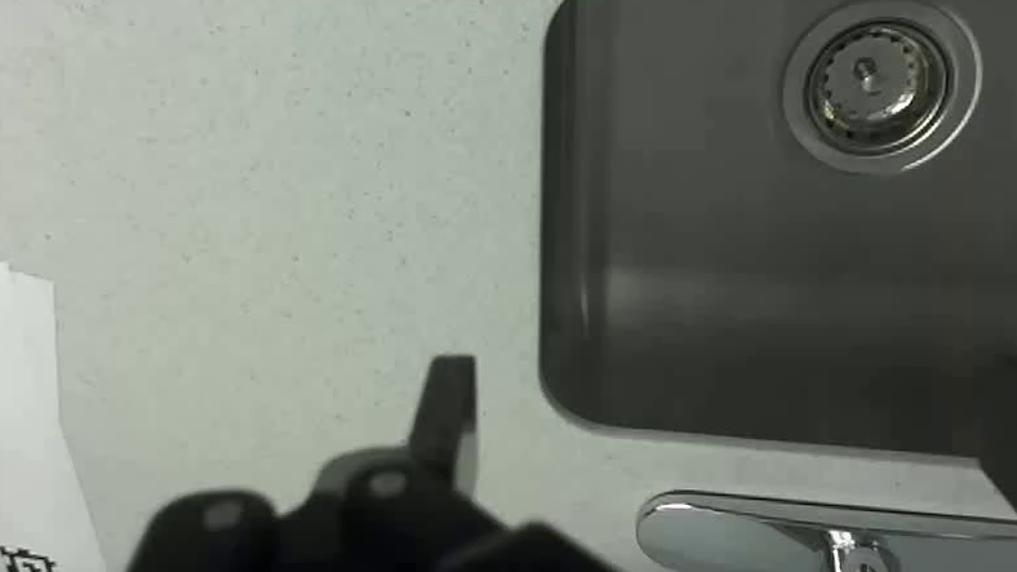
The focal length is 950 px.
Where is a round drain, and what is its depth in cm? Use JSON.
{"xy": [886, 65], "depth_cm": 58.2}
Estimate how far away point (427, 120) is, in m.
0.457
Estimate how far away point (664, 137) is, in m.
0.611
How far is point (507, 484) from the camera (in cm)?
57.3
